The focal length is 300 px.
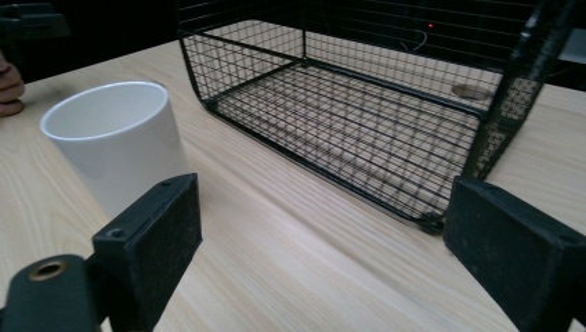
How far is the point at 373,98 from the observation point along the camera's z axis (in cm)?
40.1

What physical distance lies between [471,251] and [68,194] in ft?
1.06

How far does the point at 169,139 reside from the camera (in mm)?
193

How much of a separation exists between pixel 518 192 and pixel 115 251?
0.31 m

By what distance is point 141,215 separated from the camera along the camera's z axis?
0.222ft

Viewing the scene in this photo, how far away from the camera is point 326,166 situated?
11.54 inches

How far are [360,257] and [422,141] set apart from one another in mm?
166

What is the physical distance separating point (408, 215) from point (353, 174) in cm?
6.8

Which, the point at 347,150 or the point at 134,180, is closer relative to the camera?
the point at 134,180

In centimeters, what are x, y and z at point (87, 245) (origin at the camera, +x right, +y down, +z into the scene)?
(-15.8, 6.2, 23.1)

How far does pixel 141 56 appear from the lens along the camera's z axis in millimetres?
566

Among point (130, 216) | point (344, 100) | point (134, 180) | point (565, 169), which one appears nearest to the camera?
point (130, 216)

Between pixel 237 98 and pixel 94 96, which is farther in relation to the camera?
pixel 237 98

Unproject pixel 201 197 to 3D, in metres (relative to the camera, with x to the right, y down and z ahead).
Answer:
(-0.082, 0.028, 0.268)

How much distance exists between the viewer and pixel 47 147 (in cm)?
33.8

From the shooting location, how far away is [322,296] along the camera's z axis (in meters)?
0.20

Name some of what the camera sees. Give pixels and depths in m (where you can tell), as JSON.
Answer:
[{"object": "basket", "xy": [360, 104]}, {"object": "cup", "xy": [118, 143], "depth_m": 0.165}]

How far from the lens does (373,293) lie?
0.639 ft
